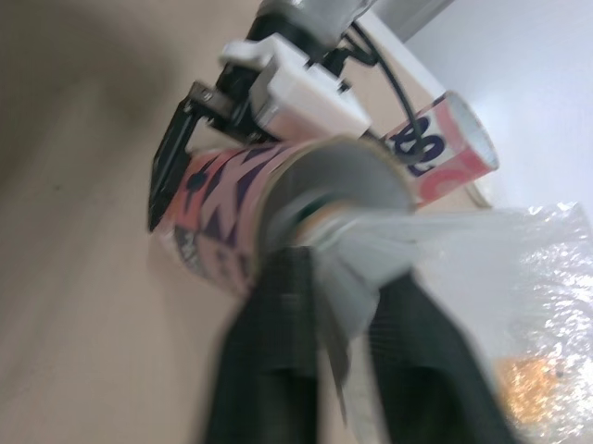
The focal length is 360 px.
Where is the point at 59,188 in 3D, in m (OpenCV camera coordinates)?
(-0.128, -0.018, 0.192)

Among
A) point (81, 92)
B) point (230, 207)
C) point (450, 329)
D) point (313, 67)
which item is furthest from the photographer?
point (81, 92)

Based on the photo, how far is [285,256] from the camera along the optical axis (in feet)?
0.244

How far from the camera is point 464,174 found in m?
0.271

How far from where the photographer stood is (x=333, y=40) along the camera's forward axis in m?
0.201

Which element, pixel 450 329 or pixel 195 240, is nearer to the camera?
pixel 450 329

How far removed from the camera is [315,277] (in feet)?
0.241

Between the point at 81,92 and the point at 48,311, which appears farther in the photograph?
the point at 81,92

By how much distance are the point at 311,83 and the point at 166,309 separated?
5.64 inches

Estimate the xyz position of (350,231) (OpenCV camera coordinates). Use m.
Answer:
(0.013, 0.002, 0.087)

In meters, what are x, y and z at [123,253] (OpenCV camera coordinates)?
(-0.097, 0.018, 0.200)

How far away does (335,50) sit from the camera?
0.205m

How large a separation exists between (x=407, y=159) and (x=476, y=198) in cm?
45.4

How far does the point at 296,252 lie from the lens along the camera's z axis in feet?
0.247

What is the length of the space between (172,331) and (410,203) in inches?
5.87

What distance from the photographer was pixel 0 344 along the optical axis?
0.151 m

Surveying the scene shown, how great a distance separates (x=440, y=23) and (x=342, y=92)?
860 mm

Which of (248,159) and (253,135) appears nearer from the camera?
(248,159)

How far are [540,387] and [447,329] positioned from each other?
0.400 m

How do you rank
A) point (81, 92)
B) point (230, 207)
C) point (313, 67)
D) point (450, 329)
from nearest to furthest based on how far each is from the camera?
point (450, 329), point (230, 207), point (313, 67), point (81, 92)

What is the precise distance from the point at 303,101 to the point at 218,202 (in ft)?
0.174

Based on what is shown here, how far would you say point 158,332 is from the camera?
7.65 inches

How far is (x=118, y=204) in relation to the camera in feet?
0.689
